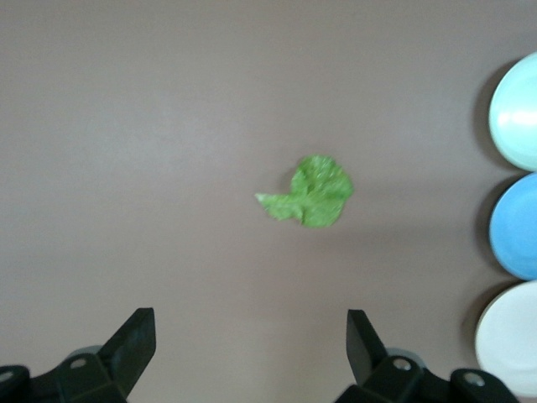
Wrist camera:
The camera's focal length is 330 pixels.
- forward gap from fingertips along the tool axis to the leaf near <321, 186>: 42.3 cm
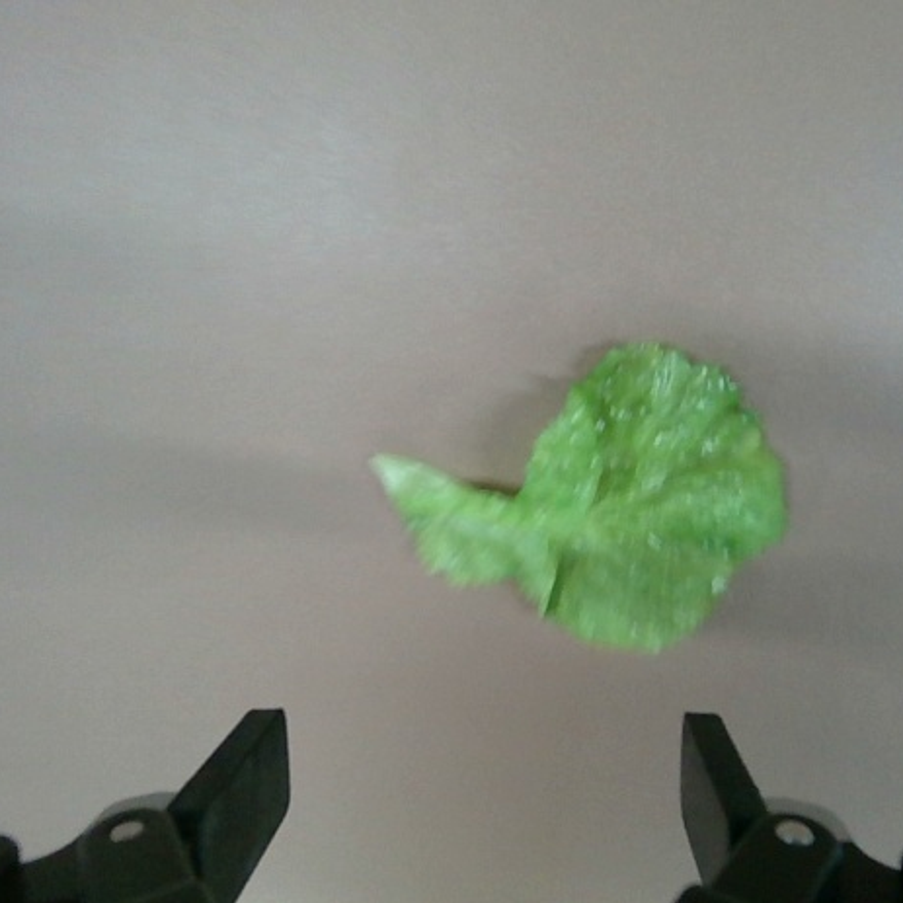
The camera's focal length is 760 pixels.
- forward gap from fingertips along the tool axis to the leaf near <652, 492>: 15.3 cm
